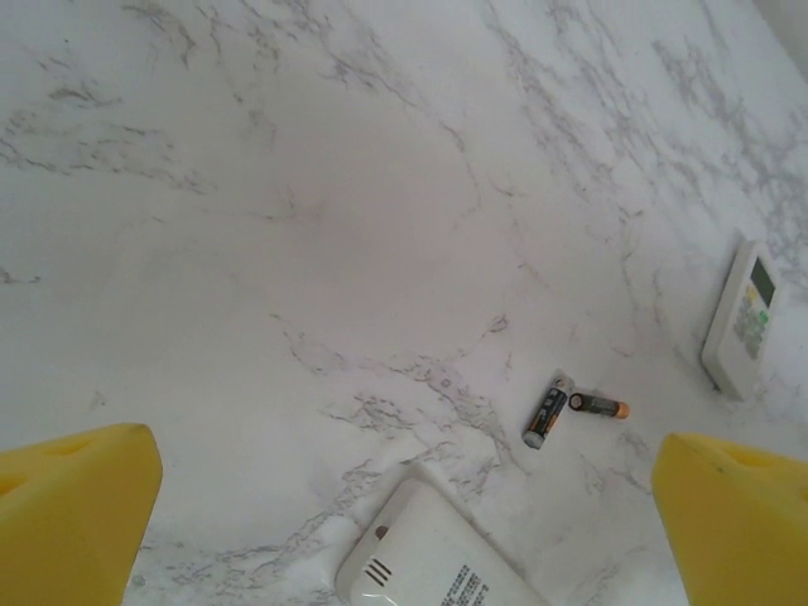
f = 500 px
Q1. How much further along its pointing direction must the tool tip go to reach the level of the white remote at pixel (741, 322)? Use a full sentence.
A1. The remaining forward travel before the fingers are even with the white remote at pixel (741, 322) is 246 mm.

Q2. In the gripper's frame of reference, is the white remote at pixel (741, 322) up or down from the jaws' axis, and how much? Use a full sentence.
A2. In the gripper frame, the vertical correction needed to align with the white remote at pixel (741, 322) is 121 mm down.

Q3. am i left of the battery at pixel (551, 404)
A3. yep

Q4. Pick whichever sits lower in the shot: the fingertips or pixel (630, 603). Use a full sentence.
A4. In the shot, pixel (630, 603) appears lower than the fingertips.

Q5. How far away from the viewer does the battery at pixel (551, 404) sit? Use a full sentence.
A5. The battery at pixel (551, 404) is at a depth of 255 mm.

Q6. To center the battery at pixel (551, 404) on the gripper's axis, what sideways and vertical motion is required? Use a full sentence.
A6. To center the battery at pixel (551, 404) on the tool axis, the gripper moves 74 mm right and 100 mm down.

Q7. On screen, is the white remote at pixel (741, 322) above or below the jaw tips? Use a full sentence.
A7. In the photo, the white remote at pixel (741, 322) is above the jaw tips.

